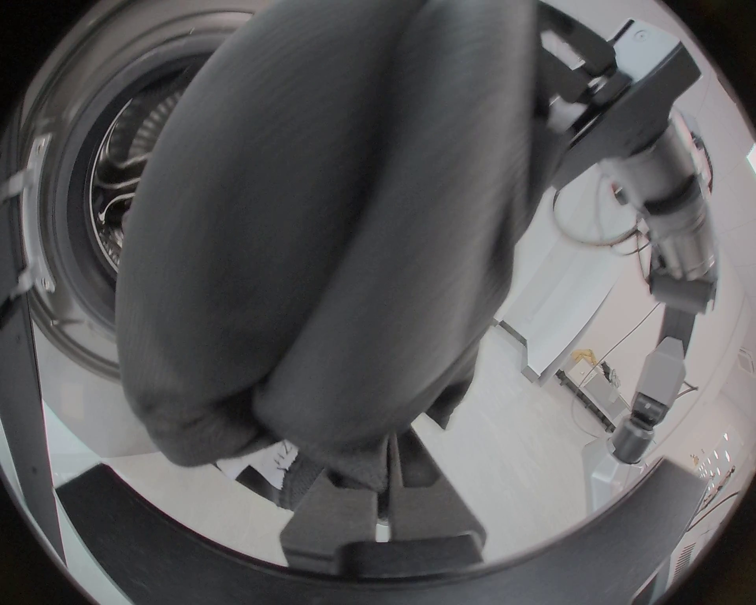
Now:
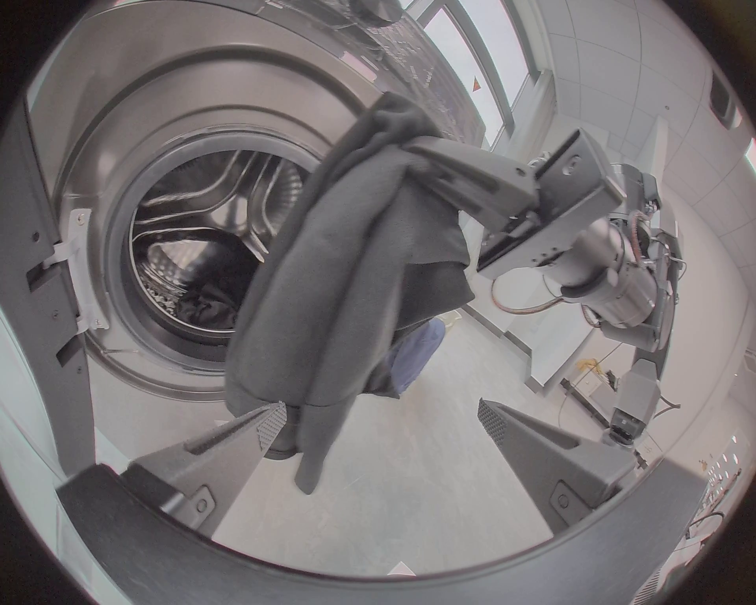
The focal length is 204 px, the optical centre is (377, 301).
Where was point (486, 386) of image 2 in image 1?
[484, 375]
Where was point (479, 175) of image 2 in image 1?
moved
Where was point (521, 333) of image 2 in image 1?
[516, 322]
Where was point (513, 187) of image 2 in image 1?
moved
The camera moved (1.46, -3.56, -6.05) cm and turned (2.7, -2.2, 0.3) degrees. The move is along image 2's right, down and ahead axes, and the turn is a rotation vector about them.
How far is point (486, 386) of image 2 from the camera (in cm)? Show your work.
Same point in image 1: (484, 375)
Lens distortion: too large to triangulate
Depth ≈ 113.2 cm
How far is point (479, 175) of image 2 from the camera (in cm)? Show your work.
Same point in image 1: it moved, so can't triangulate
Depth ≈ 7.9 cm
